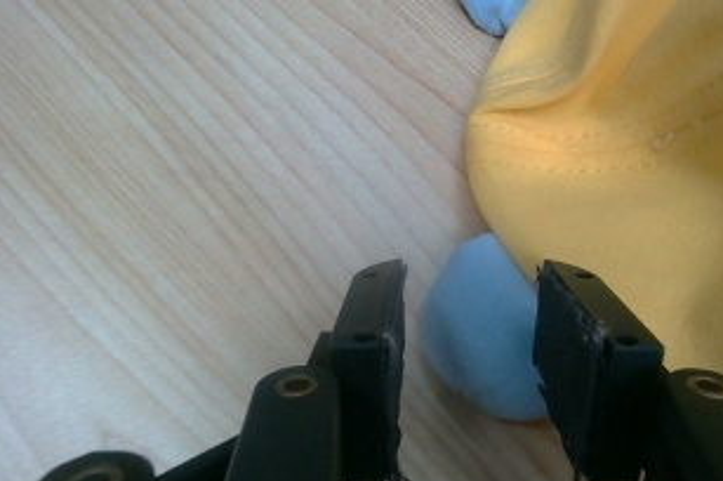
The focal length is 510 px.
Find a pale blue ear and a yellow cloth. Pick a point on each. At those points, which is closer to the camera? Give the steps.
Pale blue ear: pixel (481, 298), depth ≈ 11.9 cm
Yellow cloth: pixel (693, 130), depth ≈ 14.0 cm
Comparison: 11.9 < 14.0
Closer to the camera: pale blue ear
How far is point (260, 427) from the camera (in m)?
0.061
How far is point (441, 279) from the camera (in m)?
0.128
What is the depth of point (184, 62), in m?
0.147
